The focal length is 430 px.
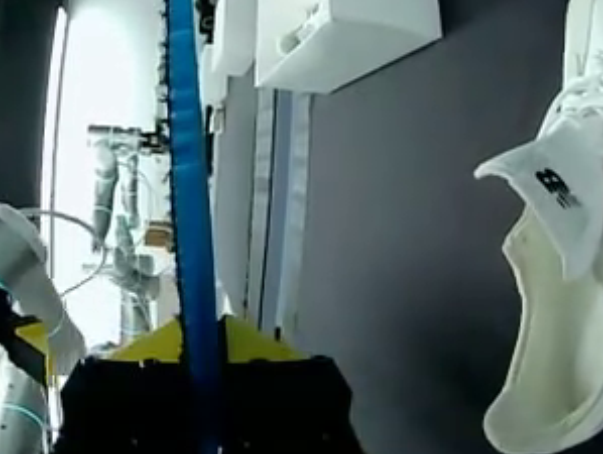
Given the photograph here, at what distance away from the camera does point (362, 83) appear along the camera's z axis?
63.3 centimetres

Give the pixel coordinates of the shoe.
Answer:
(599, 251)

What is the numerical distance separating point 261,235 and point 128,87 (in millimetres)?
3731

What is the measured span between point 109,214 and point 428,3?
4.603 ft

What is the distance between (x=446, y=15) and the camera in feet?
1.351

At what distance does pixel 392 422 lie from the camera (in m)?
0.510

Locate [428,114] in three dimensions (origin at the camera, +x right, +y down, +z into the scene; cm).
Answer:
(15.3, -12.5, 46.9)

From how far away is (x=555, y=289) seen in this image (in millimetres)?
209

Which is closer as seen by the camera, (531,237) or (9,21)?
(531,237)

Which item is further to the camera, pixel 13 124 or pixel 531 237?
pixel 13 124

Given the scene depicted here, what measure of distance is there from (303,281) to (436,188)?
496 millimetres

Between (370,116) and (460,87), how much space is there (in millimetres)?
217

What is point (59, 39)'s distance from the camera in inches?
154.52

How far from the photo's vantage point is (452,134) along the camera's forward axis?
426mm

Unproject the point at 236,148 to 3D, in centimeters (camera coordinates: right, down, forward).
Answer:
(-27.7, -34.0, 179.7)

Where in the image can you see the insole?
[186, 212]

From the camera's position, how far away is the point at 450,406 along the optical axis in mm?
403

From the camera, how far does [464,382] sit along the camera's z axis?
38.9cm

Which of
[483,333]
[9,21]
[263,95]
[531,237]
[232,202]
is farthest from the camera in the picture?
[9,21]
